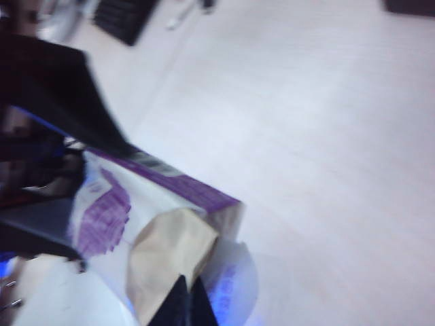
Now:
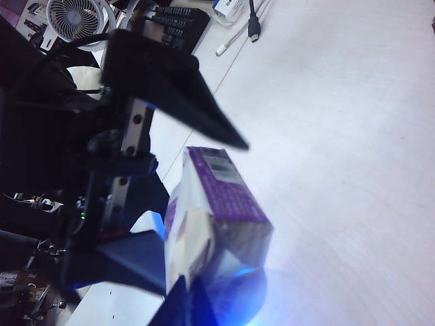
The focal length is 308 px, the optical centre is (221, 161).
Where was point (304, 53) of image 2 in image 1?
[257, 24]
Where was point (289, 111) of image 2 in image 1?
[243, 84]
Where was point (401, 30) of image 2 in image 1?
out of view
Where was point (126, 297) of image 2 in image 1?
[78, 287]
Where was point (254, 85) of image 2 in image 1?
[208, 59]
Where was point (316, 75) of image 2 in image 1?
[269, 45]
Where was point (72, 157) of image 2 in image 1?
out of view
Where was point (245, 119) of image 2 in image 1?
[200, 94]
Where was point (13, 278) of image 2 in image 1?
out of view
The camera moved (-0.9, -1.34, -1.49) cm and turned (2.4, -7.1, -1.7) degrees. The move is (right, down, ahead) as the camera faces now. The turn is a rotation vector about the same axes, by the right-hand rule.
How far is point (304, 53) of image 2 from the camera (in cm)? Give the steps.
In image 1: (257, 24)
Lens distortion: small
Without the rotation = (257, 24) rotated by (-2.4, 7.1, 1.7) degrees = (299, 38)
Shift in y = 38 - 53 = -15 px
Pixels from centre = 38 - 161 = -123 px
Depth = (focal length * move down - pixels from centre * move ahead) / shift = (308 * (-1.34) - (-123) * (-1.49)) / (-15) = (-412.72 - 183.27) / (-15) = -595.99 / (-15) = 39.7 cm
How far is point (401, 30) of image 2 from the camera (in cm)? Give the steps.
In image 1: out of view, so can't triangulate
Depth by eye ≈ 30.0 cm
